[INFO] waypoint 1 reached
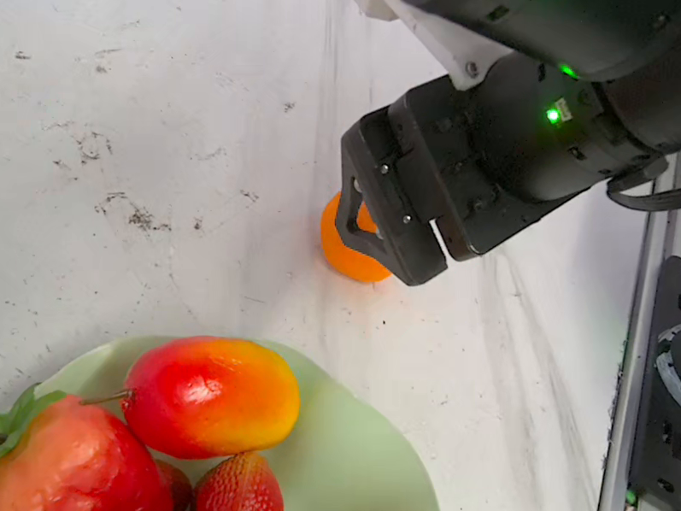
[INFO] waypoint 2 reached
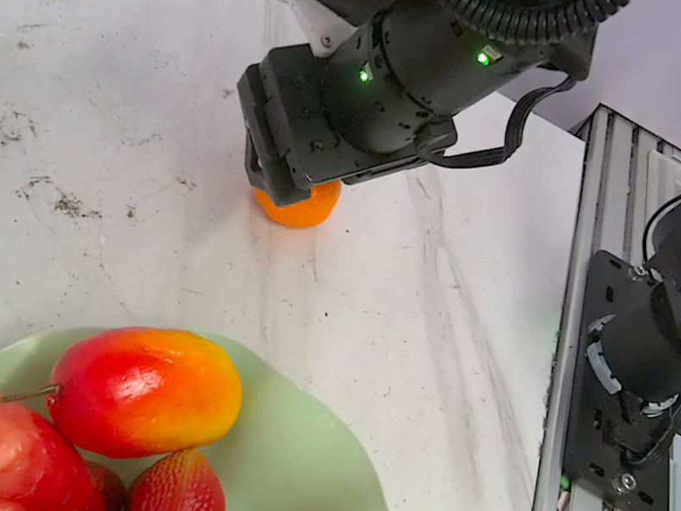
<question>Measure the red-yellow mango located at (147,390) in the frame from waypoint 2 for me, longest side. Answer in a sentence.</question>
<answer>I'd say 73 mm.</answer>
